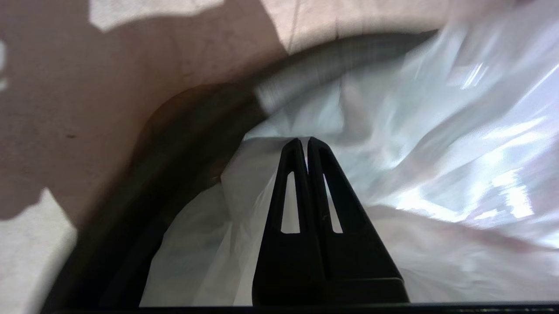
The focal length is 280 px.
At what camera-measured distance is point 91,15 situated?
0.831ft

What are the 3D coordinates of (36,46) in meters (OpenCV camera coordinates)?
(-0.209, -0.097, 0.245)

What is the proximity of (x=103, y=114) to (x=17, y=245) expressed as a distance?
161 millimetres

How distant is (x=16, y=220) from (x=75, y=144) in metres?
0.096

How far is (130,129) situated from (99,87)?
5.0cm

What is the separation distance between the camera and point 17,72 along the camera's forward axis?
0.811 feet

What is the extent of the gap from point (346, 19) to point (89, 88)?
0.310m

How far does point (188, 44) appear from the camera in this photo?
30.2 cm

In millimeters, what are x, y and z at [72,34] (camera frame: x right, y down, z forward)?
(-184, -111, 253)

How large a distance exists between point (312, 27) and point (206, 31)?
0.134m

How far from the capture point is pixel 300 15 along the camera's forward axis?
13.68 inches

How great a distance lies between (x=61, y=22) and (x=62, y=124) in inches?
3.65

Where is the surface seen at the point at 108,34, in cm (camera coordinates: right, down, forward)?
(-16.0, -11.7, 26.5)

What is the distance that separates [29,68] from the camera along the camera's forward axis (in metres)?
0.249

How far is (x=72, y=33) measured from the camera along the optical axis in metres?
0.252

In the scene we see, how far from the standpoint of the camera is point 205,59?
1.032ft

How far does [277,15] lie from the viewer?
33.5 cm

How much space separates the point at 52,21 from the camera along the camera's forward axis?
24.3cm
